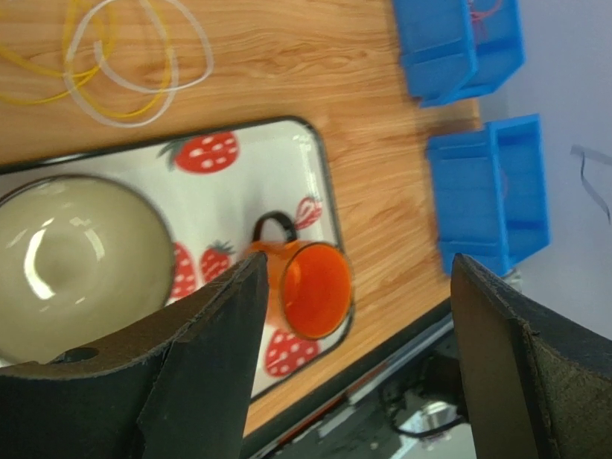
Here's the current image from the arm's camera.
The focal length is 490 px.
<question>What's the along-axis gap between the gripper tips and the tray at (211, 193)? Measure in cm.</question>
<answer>The approach depth from the fingertips to the tray at (211, 193) is about 21.7 cm.</answer>
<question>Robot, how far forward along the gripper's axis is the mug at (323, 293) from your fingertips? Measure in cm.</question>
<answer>In the pointing direction, the distance still to close between the jaws and the mug at (323, 293) is 15.8 cm.</answer>
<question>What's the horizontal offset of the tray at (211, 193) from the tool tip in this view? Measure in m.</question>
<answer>The off-center distance of the tray at (211, 193) from the gripper centerline is 0.143 m left.</answer>
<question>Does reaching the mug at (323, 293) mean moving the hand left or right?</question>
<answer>Relative to the gripper, the mug at (323, 293) is on the left.</answer>
